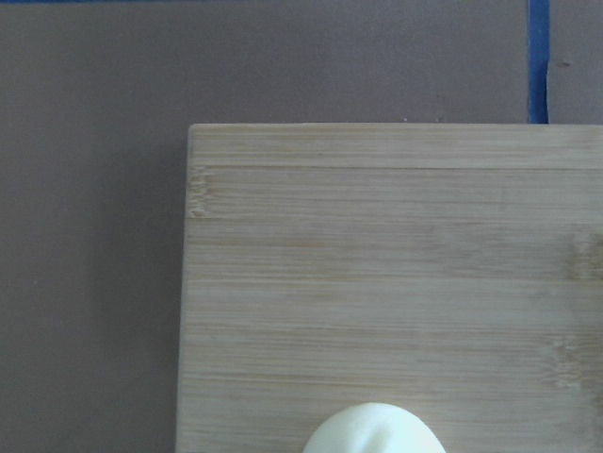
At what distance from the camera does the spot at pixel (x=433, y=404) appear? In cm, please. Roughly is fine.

Roughly 19 cm from the viewpoint.

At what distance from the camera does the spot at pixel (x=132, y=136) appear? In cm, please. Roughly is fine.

Roughly 21 cm from the viewpoint.

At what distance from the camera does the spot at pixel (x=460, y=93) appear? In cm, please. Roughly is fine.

Roughly 21 cm from the viewpoint.

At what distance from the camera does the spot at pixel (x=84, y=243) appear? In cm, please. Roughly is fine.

Roughly 21 cm from the viewpoint.

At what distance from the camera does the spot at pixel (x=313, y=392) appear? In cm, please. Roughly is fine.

Roughly 19 cm from the viewpoint.

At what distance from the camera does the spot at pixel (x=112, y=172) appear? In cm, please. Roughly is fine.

Roughly 21 cm from the viewpoint.

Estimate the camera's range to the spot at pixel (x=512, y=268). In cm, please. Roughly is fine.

Somewhere near 19 cm.

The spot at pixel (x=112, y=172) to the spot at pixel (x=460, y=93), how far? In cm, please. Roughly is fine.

The distance is about 17 cm.

